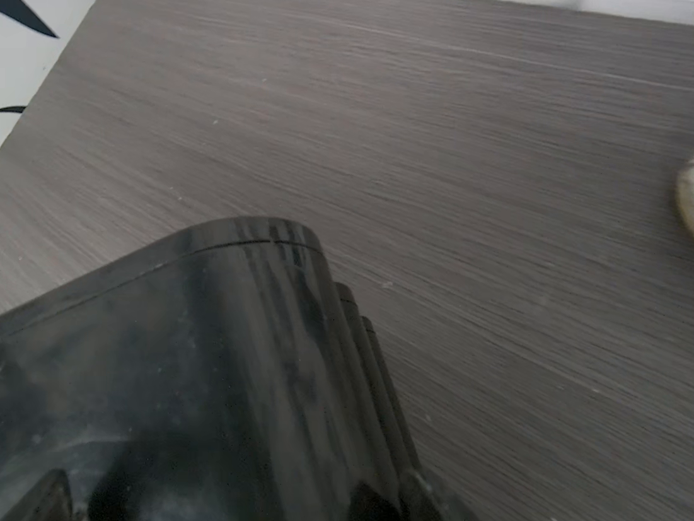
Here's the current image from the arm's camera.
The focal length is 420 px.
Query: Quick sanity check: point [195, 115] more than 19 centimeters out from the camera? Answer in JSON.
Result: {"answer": true}
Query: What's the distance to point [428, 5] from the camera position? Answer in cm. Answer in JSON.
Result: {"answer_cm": 36.4}
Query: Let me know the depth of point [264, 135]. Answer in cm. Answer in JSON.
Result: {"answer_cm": 35.3}
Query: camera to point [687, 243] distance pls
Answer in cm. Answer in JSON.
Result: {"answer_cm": 26.8}
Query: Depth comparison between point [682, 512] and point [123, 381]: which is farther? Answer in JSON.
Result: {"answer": "point [682, 512]"}
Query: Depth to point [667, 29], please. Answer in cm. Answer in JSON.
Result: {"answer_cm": 31.4}
